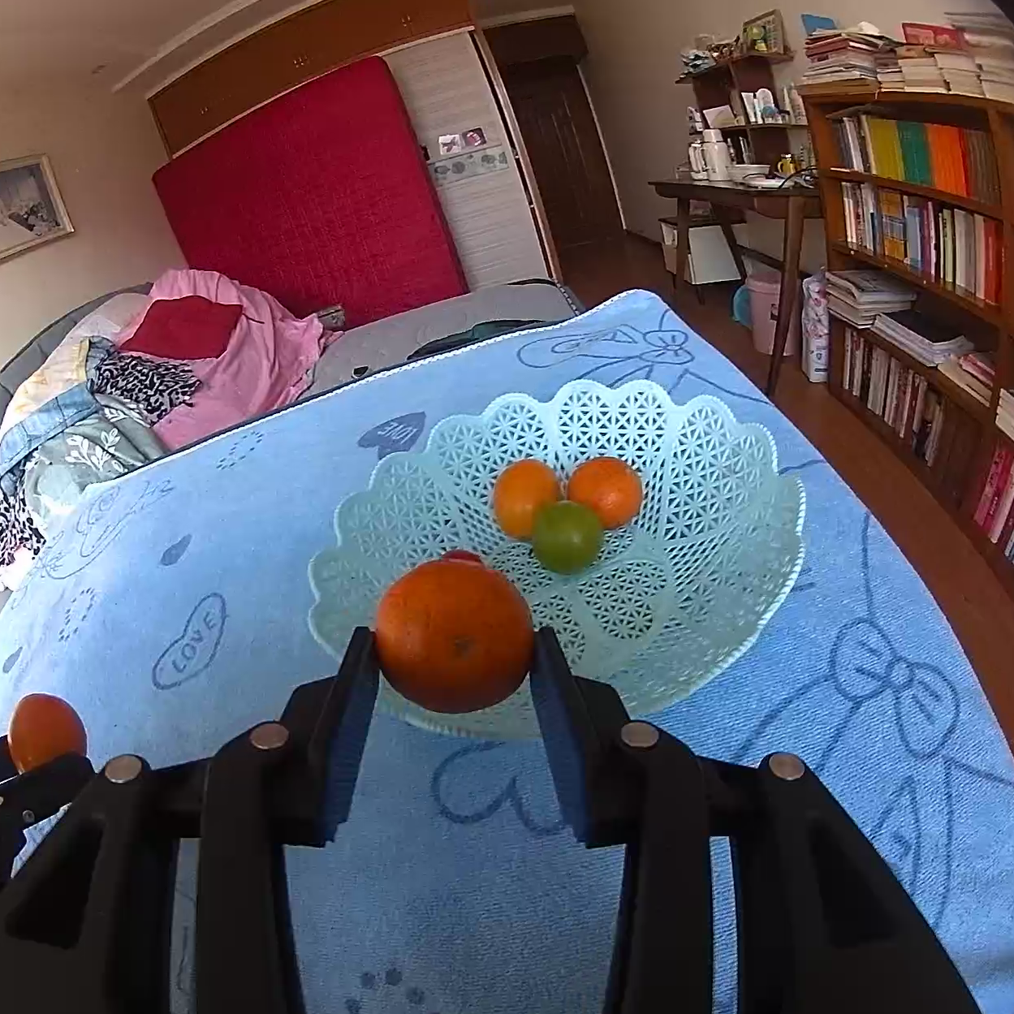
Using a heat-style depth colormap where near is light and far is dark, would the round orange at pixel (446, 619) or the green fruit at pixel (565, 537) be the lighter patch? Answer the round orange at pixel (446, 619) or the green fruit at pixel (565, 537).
The round orange
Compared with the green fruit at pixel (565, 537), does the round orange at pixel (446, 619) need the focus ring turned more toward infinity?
No
